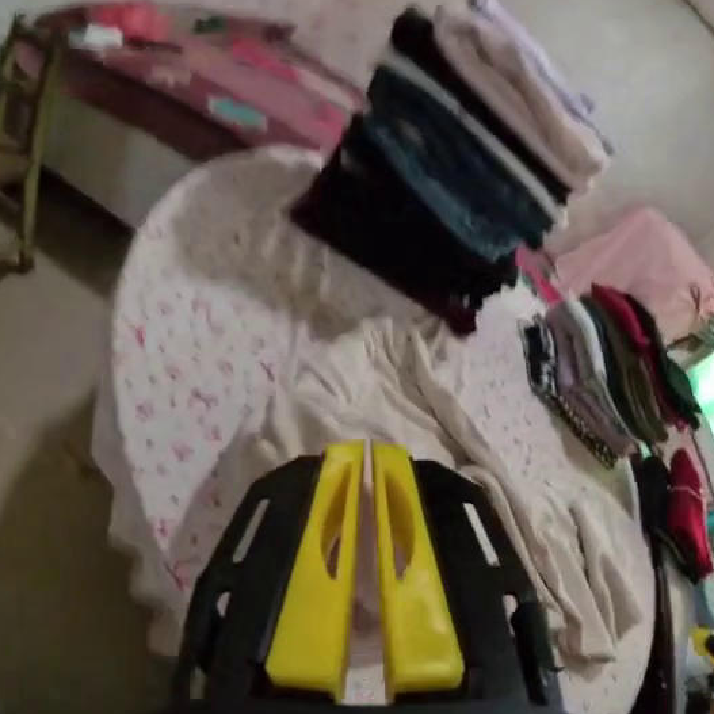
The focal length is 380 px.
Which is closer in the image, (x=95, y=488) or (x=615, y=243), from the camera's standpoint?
(x=95, y=488)

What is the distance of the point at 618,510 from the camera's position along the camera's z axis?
0.831 metres

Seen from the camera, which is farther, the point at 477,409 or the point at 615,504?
the point at 615,504

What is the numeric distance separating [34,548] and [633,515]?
1.749 metres

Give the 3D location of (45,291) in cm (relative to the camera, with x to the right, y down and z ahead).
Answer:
(-117.1, -31.7, 119.1)

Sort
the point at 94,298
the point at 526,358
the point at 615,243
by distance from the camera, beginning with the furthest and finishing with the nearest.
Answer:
the point at 615,243 → the point at 94,298 → the point at 526,358

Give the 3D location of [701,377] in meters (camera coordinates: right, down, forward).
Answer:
(2.232, -0.013, 1.894)

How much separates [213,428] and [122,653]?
94.1 cm

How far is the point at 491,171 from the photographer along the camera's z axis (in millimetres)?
547

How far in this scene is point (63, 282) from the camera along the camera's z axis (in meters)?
1.255

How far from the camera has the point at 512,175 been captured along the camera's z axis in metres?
0.547

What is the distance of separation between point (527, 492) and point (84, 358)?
4.562 feet

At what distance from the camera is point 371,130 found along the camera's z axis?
1.814ft

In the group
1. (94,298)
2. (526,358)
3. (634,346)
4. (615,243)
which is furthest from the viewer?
(615,243)

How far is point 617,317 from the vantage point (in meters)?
0.834

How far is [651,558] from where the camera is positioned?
2.713 ft

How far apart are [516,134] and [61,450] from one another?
1346 millimetres

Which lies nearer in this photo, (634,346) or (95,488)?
(634,346)

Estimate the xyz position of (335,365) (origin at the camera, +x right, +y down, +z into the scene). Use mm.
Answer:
(-28, 10, 500)

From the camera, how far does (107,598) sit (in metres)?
0.777

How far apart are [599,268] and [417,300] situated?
7.809 feet

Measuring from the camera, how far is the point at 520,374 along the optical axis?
2.839ft

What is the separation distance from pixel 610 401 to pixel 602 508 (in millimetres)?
268
